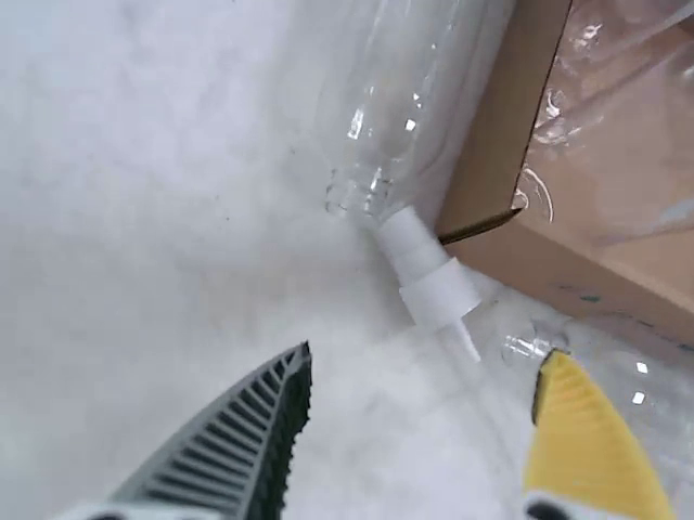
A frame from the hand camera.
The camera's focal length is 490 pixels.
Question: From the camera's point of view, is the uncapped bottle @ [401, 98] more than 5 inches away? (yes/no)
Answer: yes

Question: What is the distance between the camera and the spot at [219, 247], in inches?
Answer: 6.4 inches

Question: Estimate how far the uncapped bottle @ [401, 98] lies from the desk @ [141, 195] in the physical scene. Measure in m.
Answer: 0.102 metres

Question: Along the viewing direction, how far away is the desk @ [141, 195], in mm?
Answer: 158 millimetres

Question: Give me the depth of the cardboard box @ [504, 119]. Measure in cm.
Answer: 16.2 centimetres

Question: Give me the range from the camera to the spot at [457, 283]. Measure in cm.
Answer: 16.7 centimetres

